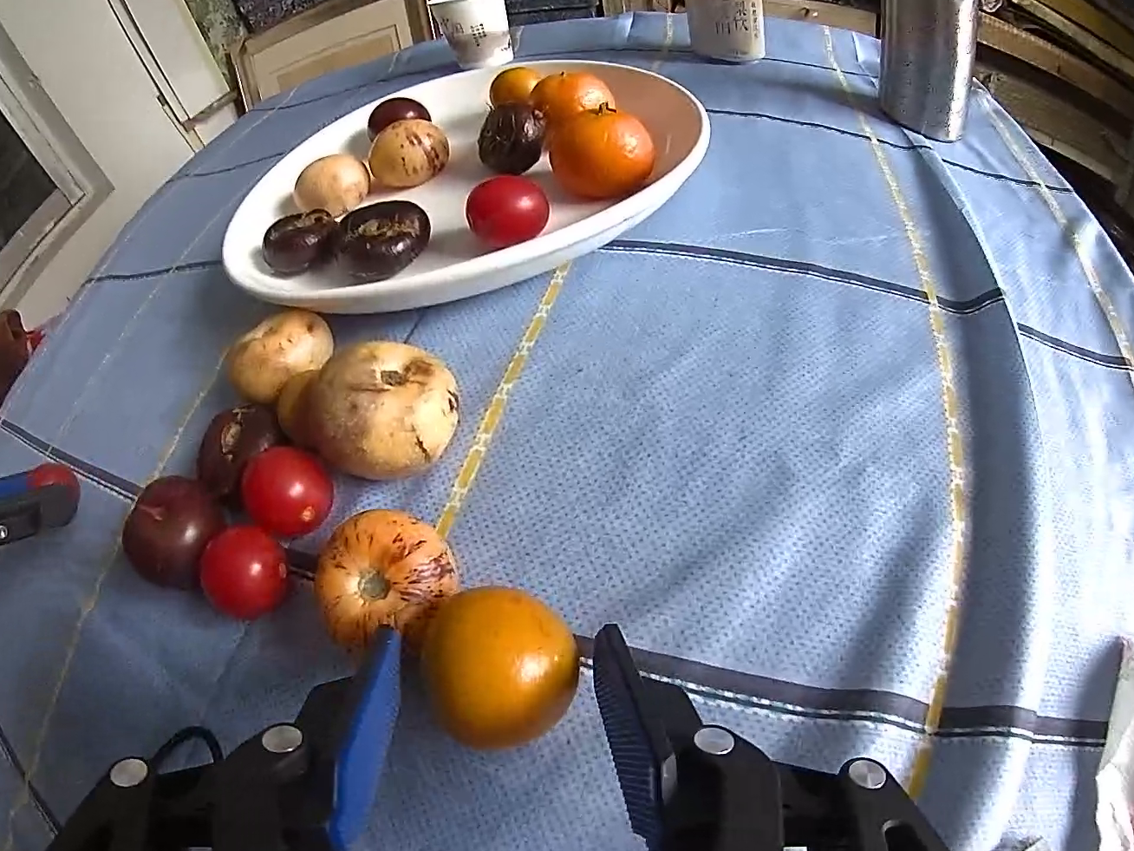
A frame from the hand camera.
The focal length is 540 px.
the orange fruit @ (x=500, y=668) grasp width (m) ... 0.03
